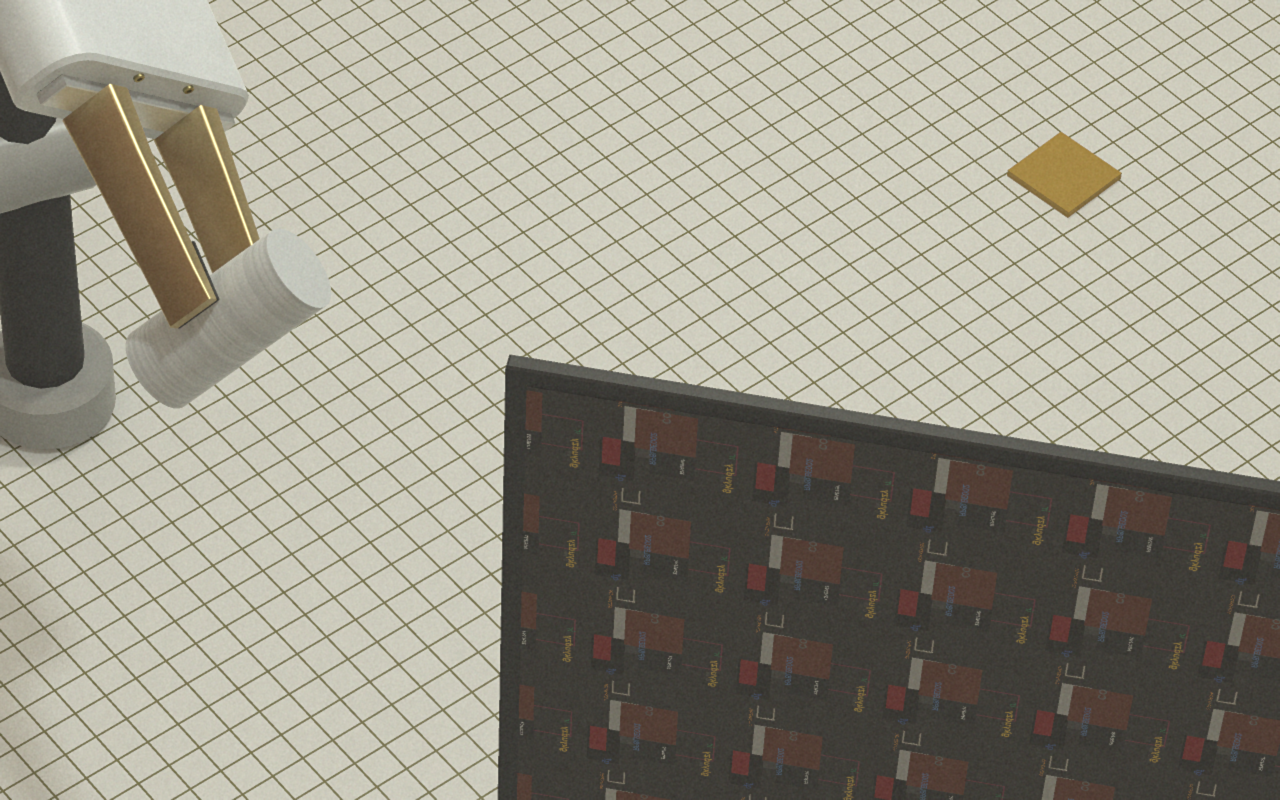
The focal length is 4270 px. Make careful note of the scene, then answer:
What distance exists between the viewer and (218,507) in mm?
2206

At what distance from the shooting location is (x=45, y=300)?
2163 mm

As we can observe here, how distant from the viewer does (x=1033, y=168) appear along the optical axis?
238.8 centimetres

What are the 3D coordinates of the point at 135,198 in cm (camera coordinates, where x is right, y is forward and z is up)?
(-20.9, 176.9, 8.3)

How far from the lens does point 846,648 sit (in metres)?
1.80

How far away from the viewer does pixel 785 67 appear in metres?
2.44

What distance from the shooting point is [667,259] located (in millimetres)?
2337

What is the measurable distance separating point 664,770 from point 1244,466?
1.622 feet

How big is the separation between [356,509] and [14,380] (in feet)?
0.62

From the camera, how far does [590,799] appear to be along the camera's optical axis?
1912mm

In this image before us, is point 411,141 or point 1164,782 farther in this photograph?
point 411,141

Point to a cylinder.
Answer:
(232, 324)

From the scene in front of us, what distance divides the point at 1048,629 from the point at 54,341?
2.106 ft

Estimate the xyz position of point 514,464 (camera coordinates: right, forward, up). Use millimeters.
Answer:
(-52, 1754, -26)

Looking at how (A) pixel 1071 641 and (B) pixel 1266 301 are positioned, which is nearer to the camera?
(A) pixel 1071 641

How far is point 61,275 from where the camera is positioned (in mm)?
2157

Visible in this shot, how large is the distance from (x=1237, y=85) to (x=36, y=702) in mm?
793

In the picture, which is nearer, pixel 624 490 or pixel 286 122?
pixel 624 490
